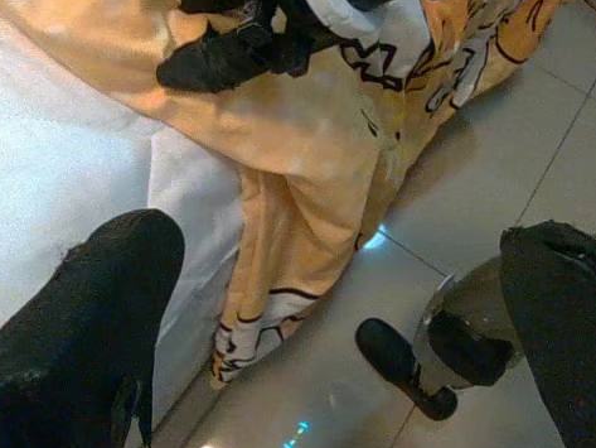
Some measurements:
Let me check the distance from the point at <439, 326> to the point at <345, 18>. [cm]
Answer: 37.8
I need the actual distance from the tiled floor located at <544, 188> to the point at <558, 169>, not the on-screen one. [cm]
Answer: 5.6
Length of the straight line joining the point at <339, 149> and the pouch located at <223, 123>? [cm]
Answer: Pouch not found
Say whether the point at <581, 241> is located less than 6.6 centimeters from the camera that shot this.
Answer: Nope
